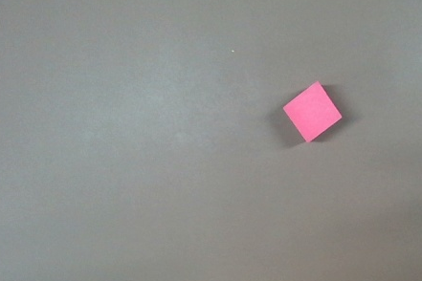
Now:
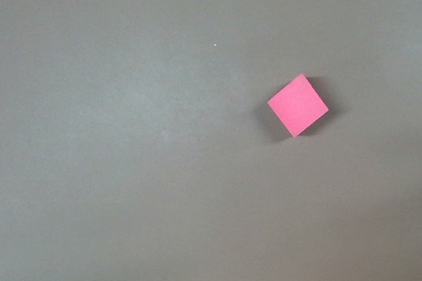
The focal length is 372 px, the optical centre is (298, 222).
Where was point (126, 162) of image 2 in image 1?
[141, 162]
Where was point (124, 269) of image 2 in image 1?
[134, 267]
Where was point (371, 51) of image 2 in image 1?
[384, 61]
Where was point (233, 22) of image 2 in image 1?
[251, 29]
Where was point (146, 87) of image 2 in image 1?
[164, 89]
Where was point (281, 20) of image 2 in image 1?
[298, 29]
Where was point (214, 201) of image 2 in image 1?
[225, 203]
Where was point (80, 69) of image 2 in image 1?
[100, 70]
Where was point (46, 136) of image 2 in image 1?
[63, 134]
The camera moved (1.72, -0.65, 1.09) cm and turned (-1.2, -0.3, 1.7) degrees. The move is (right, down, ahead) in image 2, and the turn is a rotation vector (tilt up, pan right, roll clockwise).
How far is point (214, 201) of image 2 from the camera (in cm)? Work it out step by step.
In image 1: (225, 203)
Lens distortion: small
Corrected for the turn = (225, 203) rotated by (1.2, 0.3, -1.7) degrees = (226, 197)
Shift in x = 226 - 214 = 12 px
Pixels from centre = 226 - 298 = -72 px
Depth = (focal length × move right - pixels from centre × move ahead) / shift = (372 × 1.72 - (-72) × 1.09) / 12 = (639.84 - (-78.48)) / 12 = 718.32 / 12 = 59.9 cm
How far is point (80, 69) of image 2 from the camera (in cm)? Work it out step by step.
In image 1: (100, 70)
Lens distortion: small
Corrected for the turn = (100, 70) rotated by (1.2, 0.3, -1.7) degrees = (96, 67)
Shift in x = 96 - 80 = 16 px
Pixels from centre = 96 - 298 = -202 px
Depth = (focal length × move right - pixels from centre × move ahead) / shift = (372 × 1.72 - (-202) × 1.09) / 16 = (639.84 - (-220.18)) / 16 = 860.02 / 16 = 53.8 cm
